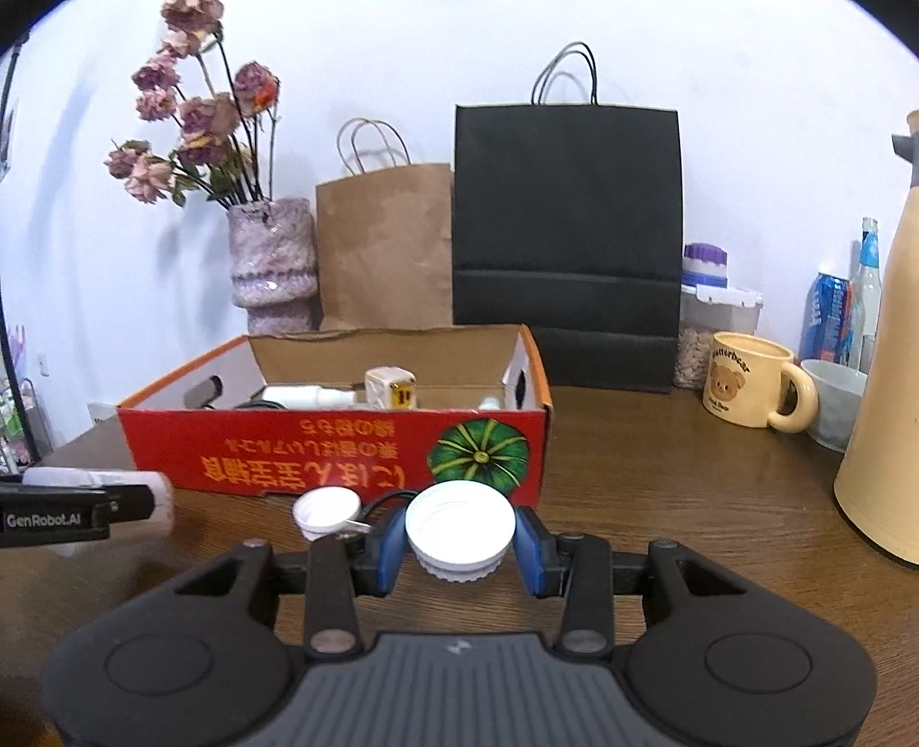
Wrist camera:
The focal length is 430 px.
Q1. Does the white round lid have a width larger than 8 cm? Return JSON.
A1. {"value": false}

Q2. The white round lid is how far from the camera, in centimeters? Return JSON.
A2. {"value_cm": 12.7}

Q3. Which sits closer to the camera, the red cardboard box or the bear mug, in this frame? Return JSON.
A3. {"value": "red cardboard box"}

